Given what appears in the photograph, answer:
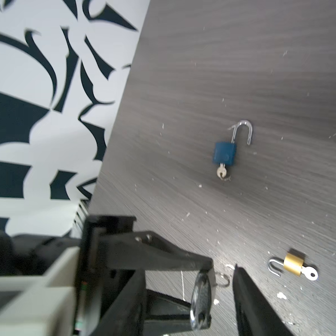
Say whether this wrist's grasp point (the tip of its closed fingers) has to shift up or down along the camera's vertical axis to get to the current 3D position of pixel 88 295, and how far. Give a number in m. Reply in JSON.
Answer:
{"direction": "down", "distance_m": 0.036}

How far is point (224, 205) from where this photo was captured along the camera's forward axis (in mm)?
306

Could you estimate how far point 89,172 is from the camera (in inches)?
28.47

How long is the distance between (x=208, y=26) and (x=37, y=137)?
1.782 ft

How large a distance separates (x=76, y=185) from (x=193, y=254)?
0.648 metres

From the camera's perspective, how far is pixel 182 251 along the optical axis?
0.544 feet

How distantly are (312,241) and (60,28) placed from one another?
28.36 inches

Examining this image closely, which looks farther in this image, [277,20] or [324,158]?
[277,20]

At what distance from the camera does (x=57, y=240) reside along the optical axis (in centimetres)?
19.4

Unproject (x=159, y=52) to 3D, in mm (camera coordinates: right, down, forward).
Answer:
(-19, -289, 513)

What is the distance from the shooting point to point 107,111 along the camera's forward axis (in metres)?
0.690

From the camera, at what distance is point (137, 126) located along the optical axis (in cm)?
53.4

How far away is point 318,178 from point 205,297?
0.651ft

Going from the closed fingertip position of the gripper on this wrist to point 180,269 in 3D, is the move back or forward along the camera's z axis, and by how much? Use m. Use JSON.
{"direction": "forward", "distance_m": 0.049}

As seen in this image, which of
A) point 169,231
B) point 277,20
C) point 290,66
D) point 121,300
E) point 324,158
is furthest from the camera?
point 169,231

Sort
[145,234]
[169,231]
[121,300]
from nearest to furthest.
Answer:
1. [121,300]
2. [145,234]
3. [169,231]

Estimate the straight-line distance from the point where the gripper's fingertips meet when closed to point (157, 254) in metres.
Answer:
0.055

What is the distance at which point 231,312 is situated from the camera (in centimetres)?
27.1

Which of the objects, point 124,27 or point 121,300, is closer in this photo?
point 121,300

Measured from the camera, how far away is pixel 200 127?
14.56 inches

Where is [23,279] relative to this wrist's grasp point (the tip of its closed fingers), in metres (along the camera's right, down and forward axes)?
(-0.083, 0.002, 0.012)

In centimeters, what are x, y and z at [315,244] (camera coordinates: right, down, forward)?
(18.0, 8.9, 20.8)

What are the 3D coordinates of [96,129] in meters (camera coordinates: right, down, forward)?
(-0.243, -0.124, 0.687)

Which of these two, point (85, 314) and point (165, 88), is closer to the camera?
point (85, 314)

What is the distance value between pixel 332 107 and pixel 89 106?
0.645 meters

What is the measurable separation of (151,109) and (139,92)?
90mm

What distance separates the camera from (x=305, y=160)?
0.229m
